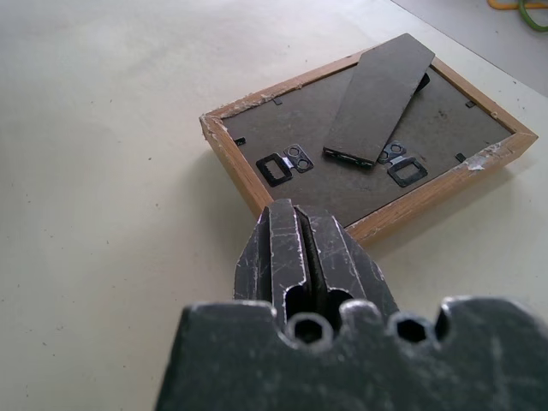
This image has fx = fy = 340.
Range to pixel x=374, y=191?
In this image, the depth of pixel x=374, y=191 is roughly 18.3 cm.
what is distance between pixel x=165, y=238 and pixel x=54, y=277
Pixel x=165, y=238 and pixel x=54, y=277 sit about 6.2 cm from each other.
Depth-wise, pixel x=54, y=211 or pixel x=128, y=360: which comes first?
Depth-wise, of pixel x=54, y=211 and pixel x=128, y=360, the nearer is pixel x=128, y=360.
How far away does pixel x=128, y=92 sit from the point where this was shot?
Along the camera's viewing axis, pixel x=128, y=92 is 26.4 cm out.
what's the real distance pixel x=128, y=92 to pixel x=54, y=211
In the real scene, pixel x=128, y=92 and pixel x=54, y=211 are separated by 11.2 cm, point to point.
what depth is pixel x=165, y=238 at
The distance from the camera to pixel x=165, y=238 is 19.3 cm.
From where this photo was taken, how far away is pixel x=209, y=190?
The camera sees pixel x=209, y=190 at a depth of 21.1 cm.
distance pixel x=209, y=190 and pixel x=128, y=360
The real-world distance between pixel x=209, y=190 and pixel x=128, y=360 is approximately 10.2 cm.
